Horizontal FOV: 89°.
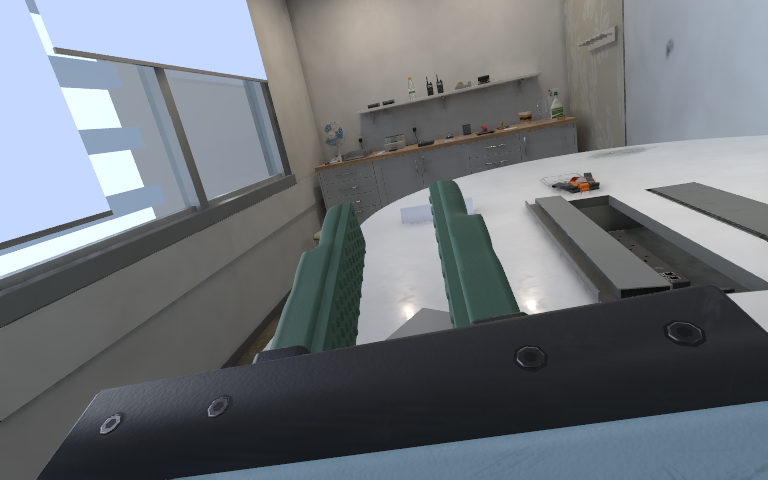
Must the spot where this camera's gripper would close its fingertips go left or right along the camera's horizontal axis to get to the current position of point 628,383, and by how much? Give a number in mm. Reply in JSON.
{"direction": "right", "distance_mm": 27}

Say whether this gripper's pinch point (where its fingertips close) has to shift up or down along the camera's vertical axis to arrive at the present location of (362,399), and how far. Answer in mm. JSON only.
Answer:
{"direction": "down", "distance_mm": 34}

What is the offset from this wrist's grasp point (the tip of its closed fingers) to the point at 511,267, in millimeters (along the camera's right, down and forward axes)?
(225, 59, 551)

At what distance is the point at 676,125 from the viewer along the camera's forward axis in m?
2.02

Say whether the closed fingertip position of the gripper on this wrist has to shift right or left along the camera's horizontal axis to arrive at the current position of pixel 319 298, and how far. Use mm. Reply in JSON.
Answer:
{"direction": "left", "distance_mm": 22}

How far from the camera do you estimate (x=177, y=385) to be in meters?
0.07

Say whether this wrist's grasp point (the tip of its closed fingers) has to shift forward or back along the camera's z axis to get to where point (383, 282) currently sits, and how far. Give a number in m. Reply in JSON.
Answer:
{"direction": "forward", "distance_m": 0.603}

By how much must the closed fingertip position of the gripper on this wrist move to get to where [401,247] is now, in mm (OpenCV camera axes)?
(38, 28, 786)

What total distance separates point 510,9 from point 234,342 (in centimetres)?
372.8

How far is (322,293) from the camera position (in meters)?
0.10

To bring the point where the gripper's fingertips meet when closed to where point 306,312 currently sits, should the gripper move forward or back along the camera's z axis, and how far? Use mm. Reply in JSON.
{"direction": "back", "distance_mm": 53}

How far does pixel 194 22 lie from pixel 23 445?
7.625ft

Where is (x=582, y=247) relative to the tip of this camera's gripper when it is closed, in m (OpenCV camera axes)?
(0.336, 0.023, 0.519)

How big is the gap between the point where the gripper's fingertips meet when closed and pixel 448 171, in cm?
363.0

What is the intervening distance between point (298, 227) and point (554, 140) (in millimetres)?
2398

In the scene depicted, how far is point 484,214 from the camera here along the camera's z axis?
106.9 centimetres

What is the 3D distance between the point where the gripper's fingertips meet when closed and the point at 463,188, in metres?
1.36

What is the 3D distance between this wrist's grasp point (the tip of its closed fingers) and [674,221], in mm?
821

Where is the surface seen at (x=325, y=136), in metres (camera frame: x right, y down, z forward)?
(-0.650, -1.149, 4.337)

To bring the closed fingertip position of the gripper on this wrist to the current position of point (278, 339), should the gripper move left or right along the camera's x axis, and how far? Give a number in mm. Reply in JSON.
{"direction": "left", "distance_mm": 30}
